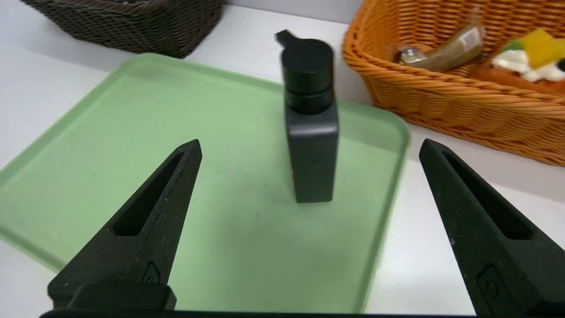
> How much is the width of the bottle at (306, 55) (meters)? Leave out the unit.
0.034
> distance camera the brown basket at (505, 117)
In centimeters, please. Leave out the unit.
22.8
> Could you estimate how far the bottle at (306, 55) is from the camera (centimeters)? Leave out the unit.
16.3
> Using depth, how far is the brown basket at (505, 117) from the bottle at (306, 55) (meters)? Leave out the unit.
0.178
